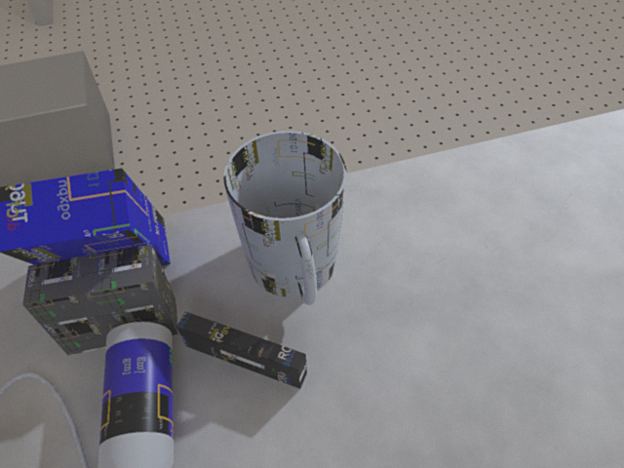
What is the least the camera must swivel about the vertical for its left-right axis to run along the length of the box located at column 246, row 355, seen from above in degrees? 21 degrees.
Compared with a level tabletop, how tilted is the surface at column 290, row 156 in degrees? 88 degrees.
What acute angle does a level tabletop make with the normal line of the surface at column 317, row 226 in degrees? 2 degrees.
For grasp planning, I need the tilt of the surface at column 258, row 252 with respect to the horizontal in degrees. 87 degrees.
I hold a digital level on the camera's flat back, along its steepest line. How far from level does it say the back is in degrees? 37 degrees.
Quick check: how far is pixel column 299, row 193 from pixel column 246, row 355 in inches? 6.5 inches.
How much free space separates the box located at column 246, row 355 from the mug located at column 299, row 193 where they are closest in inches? 1.6 inches.
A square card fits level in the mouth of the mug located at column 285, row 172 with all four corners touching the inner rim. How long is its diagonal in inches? 3.8 inches.
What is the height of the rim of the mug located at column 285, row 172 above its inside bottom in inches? 4.7 inches.
